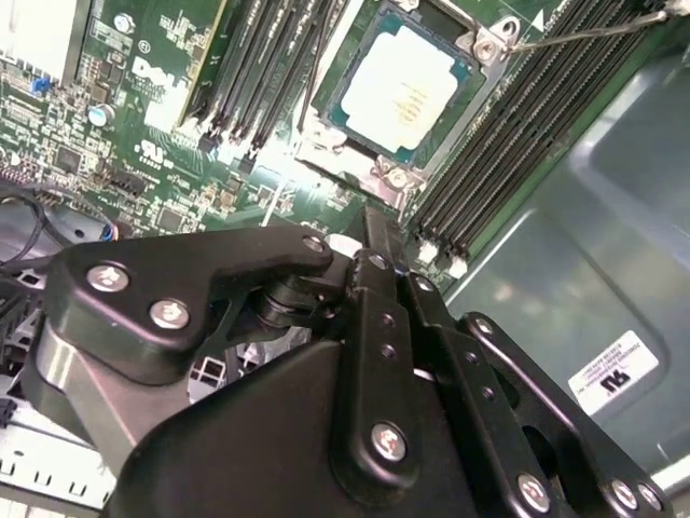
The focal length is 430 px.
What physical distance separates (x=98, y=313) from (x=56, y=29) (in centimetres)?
18.5

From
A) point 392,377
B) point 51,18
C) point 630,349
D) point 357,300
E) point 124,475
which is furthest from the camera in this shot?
point 51,18

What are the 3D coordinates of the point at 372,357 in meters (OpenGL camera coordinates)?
(0.005, -0.019, -0.079)

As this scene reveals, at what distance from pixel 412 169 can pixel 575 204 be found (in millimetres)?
79

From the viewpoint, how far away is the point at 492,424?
2.98 inches

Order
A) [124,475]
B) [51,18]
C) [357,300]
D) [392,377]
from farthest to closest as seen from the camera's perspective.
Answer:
[51,18], [357,300], [392,377], [124,475]

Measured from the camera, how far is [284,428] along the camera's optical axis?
6.5 centimetres

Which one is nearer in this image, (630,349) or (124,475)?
(124,475)

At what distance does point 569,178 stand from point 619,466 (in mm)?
159

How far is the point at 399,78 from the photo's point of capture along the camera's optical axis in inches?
7.58

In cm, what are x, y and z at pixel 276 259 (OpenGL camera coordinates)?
(-1.6, -0.1, -10.0)

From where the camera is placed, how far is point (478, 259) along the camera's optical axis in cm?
25.0

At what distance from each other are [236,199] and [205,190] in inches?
0.68

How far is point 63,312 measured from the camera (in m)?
0.065

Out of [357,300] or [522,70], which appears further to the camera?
[522,70]

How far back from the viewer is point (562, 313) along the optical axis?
0.584 feet

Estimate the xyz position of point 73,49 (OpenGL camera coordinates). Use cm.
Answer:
(-12.2, 9.4, -19.1)

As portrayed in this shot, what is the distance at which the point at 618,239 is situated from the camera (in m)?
0.169

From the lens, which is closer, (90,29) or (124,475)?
(124,475)

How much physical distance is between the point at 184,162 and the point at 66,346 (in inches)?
6.84

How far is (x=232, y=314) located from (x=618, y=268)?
14.7 cm

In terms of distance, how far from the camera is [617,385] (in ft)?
0.469

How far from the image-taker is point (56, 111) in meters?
0.210
